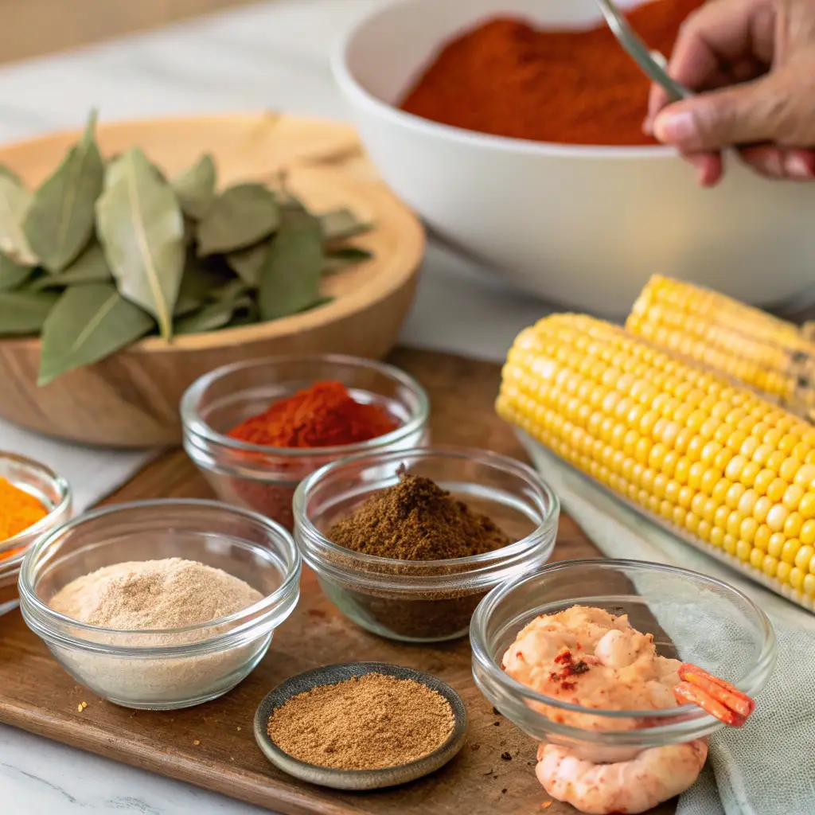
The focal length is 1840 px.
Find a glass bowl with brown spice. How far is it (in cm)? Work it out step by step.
Position in the image: (421, 535)
Edges: (302, 551), (555, 517)
Apparent size = √((555 − 302)² + (551 − 517)²) = 255 px
Real size ≈ 8.6 cm
Depth = focal length × real size / apparent size = 1840 × 8.6 / 255 = 62.1 cm
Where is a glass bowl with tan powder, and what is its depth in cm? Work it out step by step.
Position in the image: (161, 598)
Edges: (22, 610), (298, 585)
Apparent size = √((298 − 22)² + (610 − 585)²) = 277 px
Real size ≈ 9.0 cm
Depth = focal length × real size / apparent size = 1840 × 9.0 / 277 = 59.8 cm
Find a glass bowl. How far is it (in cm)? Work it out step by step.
Position in the image: (648, 608)
Edges: (474, 659), (775, 640)
Apparent size = √((775 − 474)² + (659 − 640)²) = 302 px
Real size ≈ 9.5 cm
Depth = focal length × real size / apparent size = 1840 × 9.5 / 302 = 57.9 cm
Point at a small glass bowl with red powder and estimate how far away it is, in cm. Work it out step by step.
Position in the image: (296, 422)
Edges: (185, 446), (426, 395)
Apparent size = √((426 − 185)² + (446 − 395)²) = 246 px
Real size ≈ 9.2 cm
Depth = focal length × real size / apparent size = 1840 × 9.2 / 246 = 68.8 cm
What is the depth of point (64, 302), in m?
0.739
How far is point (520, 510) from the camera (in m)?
0.666
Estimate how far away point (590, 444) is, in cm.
69.1
